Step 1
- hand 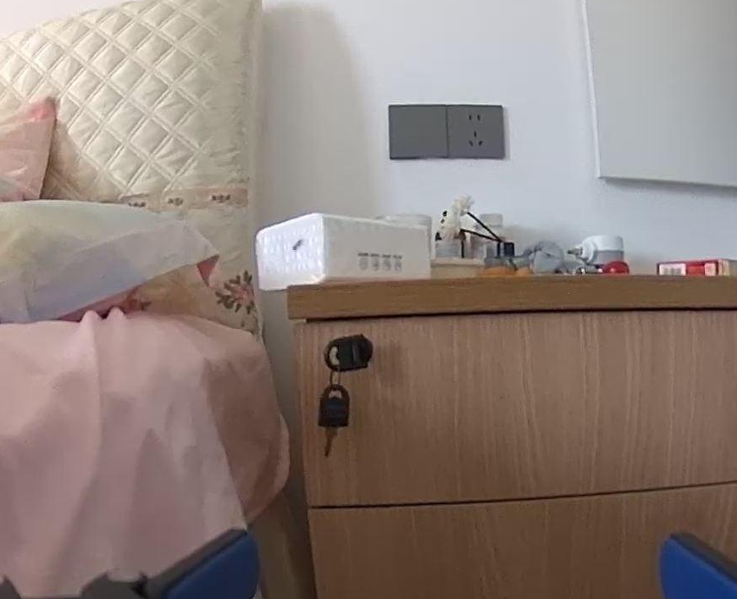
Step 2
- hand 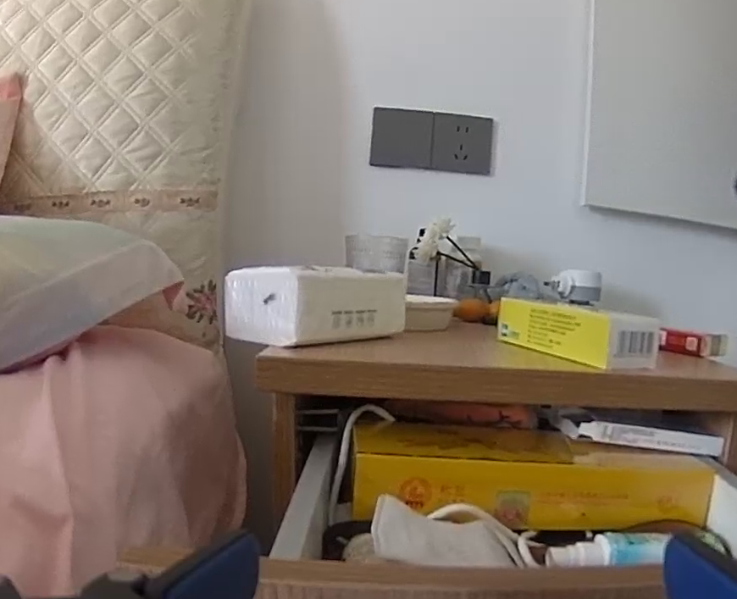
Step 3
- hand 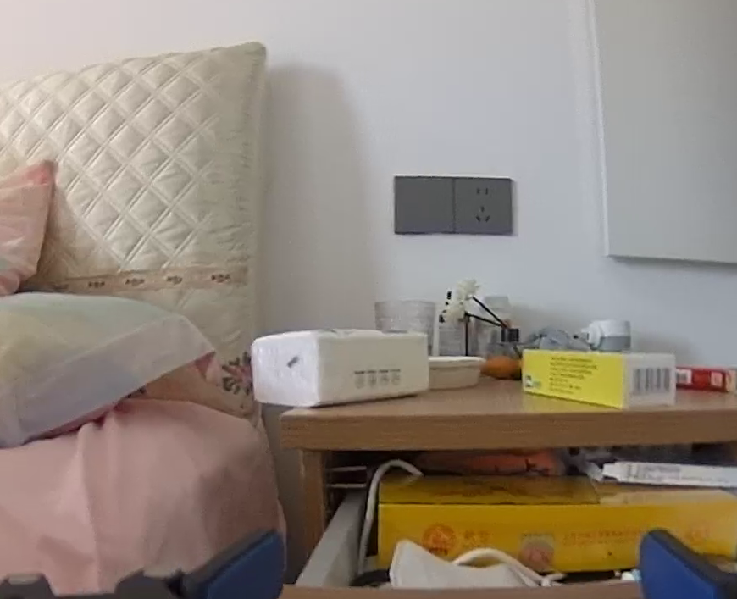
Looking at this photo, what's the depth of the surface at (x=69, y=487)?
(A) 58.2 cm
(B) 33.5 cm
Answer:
(B) 33.5 cm
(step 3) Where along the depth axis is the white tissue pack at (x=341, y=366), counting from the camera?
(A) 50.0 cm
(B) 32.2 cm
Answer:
(A) 50.0 cm
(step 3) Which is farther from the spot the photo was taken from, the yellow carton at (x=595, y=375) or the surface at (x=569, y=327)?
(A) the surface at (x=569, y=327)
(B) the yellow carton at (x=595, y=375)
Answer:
(A) the surface at (x=569, y=327)
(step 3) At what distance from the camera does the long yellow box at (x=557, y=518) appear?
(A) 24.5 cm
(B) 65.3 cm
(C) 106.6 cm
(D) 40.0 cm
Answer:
(D) 40.0 cm
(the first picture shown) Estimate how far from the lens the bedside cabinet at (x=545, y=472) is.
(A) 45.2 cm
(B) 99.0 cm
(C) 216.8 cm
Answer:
(A) 45.2 cm
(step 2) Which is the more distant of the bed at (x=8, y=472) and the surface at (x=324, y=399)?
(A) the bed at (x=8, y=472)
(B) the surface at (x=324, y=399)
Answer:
(B) the surface at (x=324, y=399)
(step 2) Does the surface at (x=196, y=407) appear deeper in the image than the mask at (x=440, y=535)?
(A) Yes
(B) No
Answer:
(A) Yes
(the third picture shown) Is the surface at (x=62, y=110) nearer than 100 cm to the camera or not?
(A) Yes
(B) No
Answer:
(A) Yes
